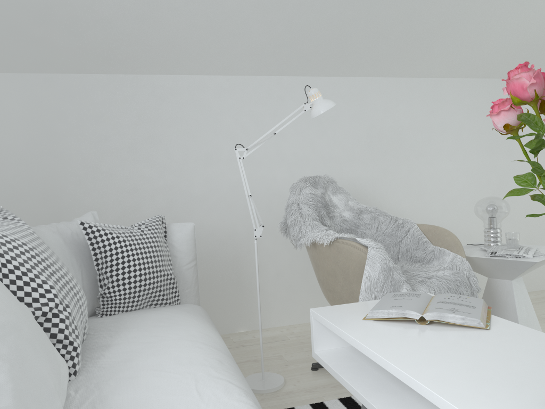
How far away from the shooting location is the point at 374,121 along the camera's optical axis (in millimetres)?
3236

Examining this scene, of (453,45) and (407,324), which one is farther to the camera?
(453,45)

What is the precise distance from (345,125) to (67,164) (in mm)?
1762

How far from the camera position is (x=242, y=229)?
9.85 ft

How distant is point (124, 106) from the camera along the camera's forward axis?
110 inches

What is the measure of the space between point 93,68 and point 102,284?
1435mm

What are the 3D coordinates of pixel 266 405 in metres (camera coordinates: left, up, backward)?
(0.02, -0.85, -1.99)

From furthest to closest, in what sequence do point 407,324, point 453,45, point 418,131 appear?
point 418,131 > point 453,45 > point 407,324

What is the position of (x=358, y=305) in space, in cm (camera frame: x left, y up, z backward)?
(-28, -33, -155)

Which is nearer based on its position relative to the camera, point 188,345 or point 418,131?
point 188,345

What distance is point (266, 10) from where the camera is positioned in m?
2.58

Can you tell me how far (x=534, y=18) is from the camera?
303 cm

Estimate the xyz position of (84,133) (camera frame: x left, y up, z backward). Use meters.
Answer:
(1.09, 0.41, -2.73)

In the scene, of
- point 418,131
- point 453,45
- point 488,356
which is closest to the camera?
point 488,356

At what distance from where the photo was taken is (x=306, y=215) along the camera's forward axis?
2.31m

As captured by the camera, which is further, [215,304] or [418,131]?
[418,131]

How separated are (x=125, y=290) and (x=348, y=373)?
943 mm

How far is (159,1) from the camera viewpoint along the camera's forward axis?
2.41 metres

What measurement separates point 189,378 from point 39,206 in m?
1.89

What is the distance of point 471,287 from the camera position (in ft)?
7.14

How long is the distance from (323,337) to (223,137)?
1.72 meters

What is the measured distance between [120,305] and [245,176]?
77cm

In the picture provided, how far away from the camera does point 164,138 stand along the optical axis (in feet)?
9.37
